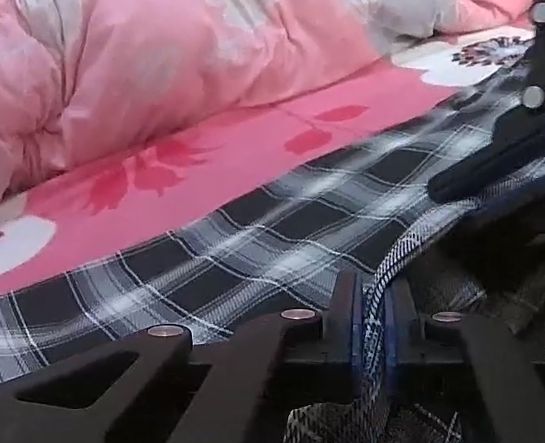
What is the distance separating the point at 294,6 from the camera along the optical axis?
59.9 centimetres

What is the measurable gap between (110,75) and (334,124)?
20.4 centimetres

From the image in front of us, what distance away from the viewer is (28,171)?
0.51m

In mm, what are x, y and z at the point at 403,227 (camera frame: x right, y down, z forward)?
(59, 3, 272)

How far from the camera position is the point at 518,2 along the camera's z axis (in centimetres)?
73.0

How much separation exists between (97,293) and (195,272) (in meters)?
0.05

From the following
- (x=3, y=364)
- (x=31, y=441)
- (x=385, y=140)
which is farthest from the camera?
(x=385, y=140)

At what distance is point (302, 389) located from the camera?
10.8 cm

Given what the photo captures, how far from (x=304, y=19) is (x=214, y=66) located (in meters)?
0.12

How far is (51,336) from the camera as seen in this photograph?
267mm

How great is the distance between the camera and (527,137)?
0.566 feet

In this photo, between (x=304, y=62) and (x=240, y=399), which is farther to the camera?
(x=304, y=62)

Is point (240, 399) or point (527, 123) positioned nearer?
point (240, 399)

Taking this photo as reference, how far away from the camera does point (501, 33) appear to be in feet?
2.26

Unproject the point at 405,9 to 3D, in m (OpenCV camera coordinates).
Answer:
(0.147, -0.239, 0.644)

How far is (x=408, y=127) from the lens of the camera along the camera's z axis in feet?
1.27

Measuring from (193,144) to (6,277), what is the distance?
22.5 cm

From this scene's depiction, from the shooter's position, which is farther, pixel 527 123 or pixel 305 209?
pixel 305 209

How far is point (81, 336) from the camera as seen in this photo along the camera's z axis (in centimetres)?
26.1

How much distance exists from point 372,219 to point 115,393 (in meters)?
0.22

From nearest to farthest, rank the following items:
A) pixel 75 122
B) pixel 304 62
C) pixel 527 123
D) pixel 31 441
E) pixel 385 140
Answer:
1. pixel 31 441
2. pixel 527 123
3. pixel 385 140
4. pixel 75 122
5. pixel 304 62

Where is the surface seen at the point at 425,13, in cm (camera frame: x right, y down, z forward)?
(17.5, -24.1, 66.0)

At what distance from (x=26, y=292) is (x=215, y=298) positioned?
10.9 centimetres
